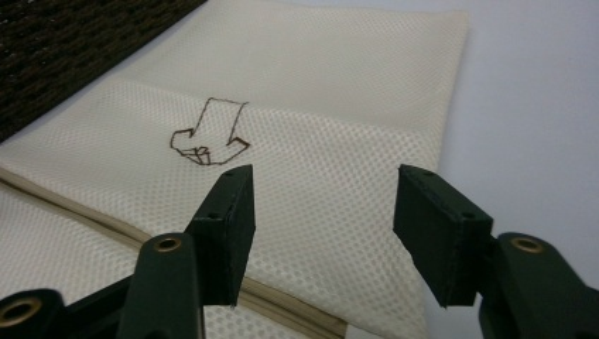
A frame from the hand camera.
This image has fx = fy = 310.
Question: Figure out whether the point at (41,69) or the point at (287,242) is nearer the camera.
Answer: the point at (287,242)

Question: For this image, determine the depth of the point at (270,295).
Answer: 138 millimetres

Question: What depth would a depth sensor at the camera report for the point at (27,19)?
Answer: 241 millimetres

Question: the camera and the point at (442,24) more than 130 millimetres apart? (yes/no)
Answer: yes

Question: The point at (43,102) is how far from the camera?
Answer: 263 millimetres

Question: Where along the depth axis is the point at (74,31), counting from the camera?
Answer: 271 millimetres

